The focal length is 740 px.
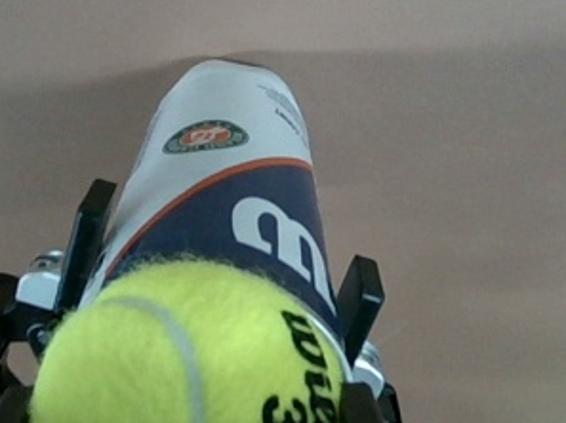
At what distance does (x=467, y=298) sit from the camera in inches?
17.06

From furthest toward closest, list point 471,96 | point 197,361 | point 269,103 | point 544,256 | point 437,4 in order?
1. point 544,256
2. point 471,96
3. point 437,4
4. point 269,103
5. point 197,361

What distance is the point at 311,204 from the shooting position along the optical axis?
249 mm

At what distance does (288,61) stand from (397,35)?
0.053 meters

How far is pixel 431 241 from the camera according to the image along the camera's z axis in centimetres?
41.3

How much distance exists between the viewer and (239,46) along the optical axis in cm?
35.4

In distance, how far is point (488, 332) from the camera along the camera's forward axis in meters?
0.447

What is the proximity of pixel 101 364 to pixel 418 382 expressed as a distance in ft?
1.195

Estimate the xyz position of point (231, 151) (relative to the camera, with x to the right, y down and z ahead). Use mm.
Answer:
(-17, -20, 246)

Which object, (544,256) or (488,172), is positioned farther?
(544,256)

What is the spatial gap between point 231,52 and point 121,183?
0.097m

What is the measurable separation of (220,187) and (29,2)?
18.3cm

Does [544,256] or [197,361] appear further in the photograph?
[544,256]

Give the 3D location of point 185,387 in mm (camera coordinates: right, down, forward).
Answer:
(-17, 30, 127)

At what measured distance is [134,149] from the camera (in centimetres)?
38.4

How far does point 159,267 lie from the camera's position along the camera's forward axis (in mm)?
150

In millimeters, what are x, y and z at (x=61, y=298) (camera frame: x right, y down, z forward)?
(-66, 26, 219)

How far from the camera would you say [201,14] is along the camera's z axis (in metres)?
0.345

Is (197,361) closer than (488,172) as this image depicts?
Yes

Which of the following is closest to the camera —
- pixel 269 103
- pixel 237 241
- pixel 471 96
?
pixel 237 241

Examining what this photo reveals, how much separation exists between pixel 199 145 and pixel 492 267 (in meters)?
0.231

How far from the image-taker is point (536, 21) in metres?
0.347

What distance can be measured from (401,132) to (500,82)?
0.176ft
